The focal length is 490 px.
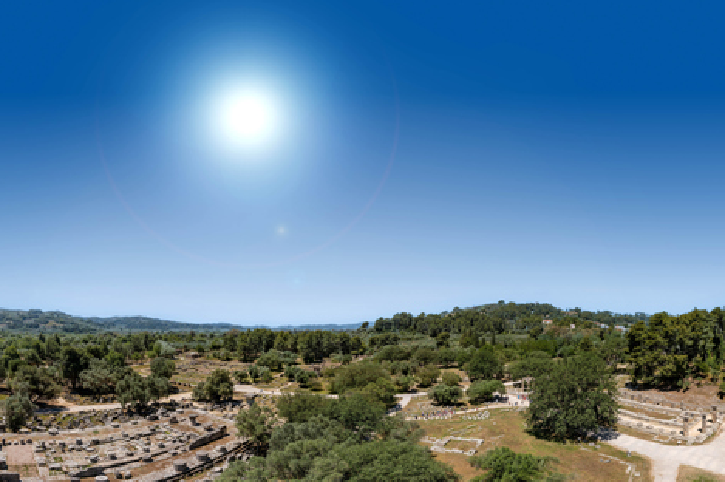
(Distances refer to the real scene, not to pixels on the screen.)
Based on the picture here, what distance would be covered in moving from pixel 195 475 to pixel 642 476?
3929 cm

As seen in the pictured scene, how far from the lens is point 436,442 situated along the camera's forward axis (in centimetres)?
5637

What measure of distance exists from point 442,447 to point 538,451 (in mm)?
9735

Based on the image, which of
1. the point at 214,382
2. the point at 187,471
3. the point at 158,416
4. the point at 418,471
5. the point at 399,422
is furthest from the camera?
the point at 214,382

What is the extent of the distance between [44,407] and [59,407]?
7.23 ft

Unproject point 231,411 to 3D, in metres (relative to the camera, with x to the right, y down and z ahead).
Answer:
(-19.33, 25.14, 67.63)

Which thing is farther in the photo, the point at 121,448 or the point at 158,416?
the point at 158,416

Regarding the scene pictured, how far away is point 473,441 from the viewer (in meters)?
55.9

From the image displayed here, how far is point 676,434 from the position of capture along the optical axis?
2118 inches

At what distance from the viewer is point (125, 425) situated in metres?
57.5

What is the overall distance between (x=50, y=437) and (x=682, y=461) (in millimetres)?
63926

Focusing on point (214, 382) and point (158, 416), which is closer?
point (158, 416)

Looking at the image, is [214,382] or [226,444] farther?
[214,382]

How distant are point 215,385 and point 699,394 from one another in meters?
69.0

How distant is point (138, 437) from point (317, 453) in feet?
92.0

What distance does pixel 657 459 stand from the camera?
48278 mm

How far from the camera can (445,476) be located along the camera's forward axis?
116 ft

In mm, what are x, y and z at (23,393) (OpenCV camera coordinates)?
(-47012, 21233, 61044)

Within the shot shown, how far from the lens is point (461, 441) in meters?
55.8

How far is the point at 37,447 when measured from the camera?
45.0 m

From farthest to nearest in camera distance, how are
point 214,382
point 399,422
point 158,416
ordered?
1. point 214,382
2. point 158,416
3. point 399,422

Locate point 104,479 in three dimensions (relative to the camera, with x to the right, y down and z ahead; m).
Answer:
(-21.68, 20.12, 37.01)

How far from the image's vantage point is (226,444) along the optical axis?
49.2 meters
